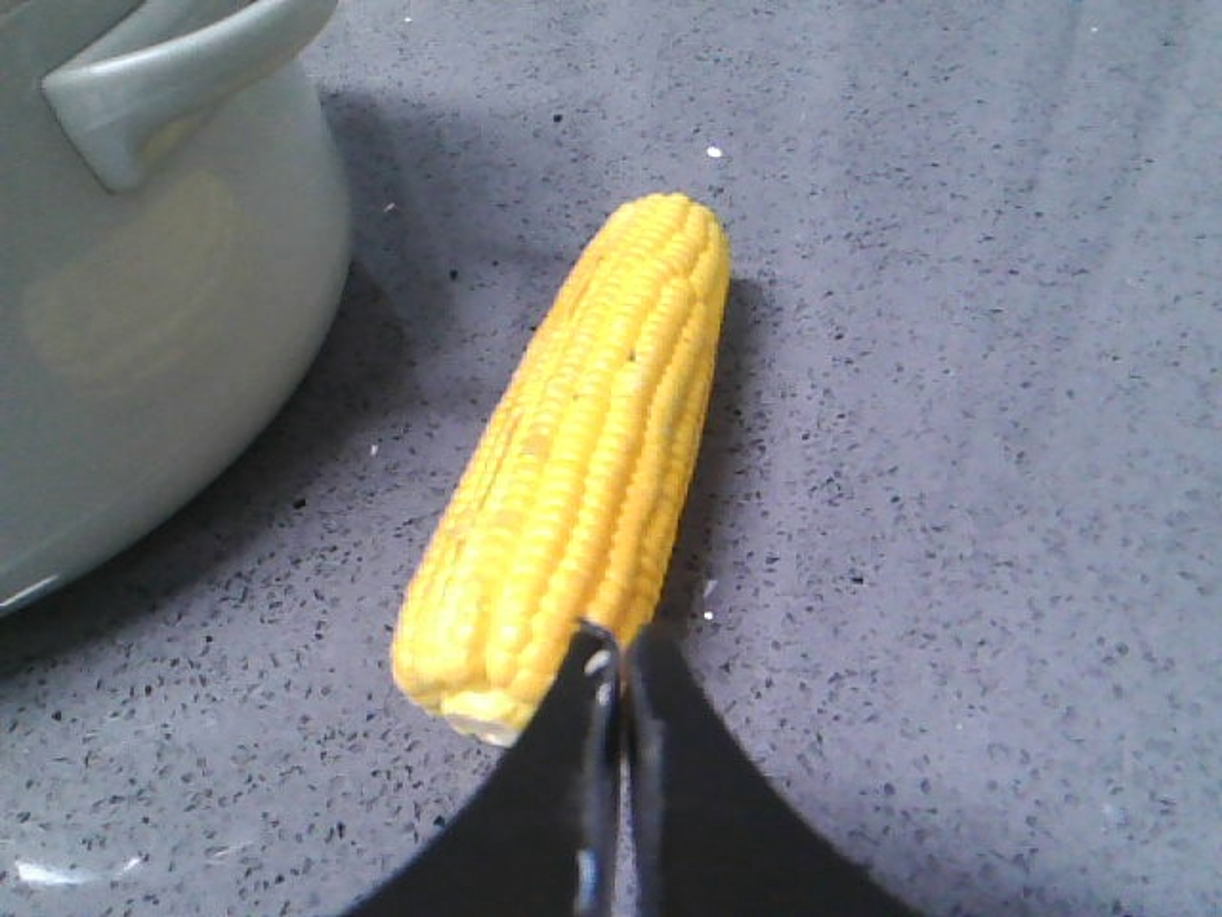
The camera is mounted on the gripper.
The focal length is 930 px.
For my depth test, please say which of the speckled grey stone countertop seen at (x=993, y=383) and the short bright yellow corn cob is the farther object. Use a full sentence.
Given the speckled grey stone countertop and the short bright yellow corn cob, the farther one from the lens is the speckled grey stone countertop.
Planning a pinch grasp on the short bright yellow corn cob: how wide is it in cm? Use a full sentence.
To fit around the short bright yellow corn cob, the fingers should spread 4.9 centimetres.
